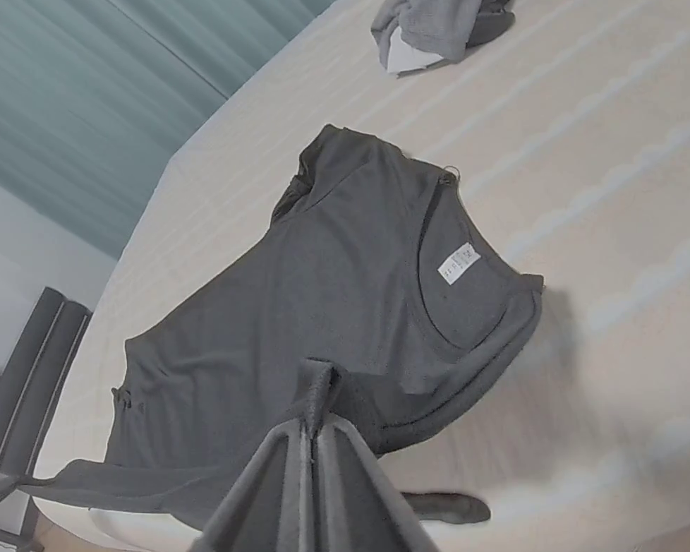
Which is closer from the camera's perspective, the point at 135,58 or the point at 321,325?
the point at 321,325

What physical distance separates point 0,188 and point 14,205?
0.170 m

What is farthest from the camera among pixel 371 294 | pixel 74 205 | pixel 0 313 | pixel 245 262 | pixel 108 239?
pixel 108 239

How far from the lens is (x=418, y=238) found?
1.014ft

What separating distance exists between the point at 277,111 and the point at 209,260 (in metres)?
0.427

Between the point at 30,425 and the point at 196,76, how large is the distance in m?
2.102

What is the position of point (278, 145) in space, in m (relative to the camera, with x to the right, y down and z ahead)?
(-0.127, -0.252, 0.672)

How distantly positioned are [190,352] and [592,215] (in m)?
0.469

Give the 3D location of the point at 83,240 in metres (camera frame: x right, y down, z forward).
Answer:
(-1.873, -0.220, 2.225)

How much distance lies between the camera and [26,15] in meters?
1.069

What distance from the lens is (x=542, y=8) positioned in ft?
1.125

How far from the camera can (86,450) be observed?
0.553 metres

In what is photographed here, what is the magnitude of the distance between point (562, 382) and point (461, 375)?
0.058 m

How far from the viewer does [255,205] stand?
0.593 m

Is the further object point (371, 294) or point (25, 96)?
point (25, 96)

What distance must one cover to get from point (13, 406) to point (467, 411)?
7.882ft

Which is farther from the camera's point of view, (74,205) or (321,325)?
(74,205)

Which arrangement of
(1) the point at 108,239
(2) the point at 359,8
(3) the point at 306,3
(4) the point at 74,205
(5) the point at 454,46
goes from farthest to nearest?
(1) the point at 108,239
(4) the point at 74,205
(3) the point at 306,3
(2) the point at 359,8
(5) the point at 454,46

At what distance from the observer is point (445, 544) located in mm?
183

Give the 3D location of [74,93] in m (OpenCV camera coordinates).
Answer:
(-1.397, -0.925, 1.437)

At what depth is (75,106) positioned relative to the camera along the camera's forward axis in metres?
1.494

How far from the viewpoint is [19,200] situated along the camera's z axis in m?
1.871

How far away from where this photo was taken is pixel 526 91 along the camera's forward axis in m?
0.309
